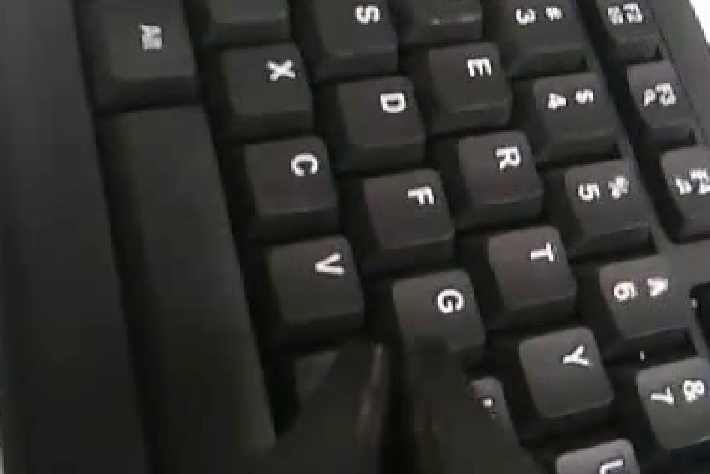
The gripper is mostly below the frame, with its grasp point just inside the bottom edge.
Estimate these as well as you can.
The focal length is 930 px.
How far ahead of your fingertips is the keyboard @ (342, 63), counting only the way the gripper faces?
Something like 70 millimetres.
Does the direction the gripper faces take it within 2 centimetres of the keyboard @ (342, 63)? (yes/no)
no
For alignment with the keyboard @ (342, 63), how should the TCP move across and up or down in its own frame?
Move 8 millimetres to the left and 36 millimetres up.
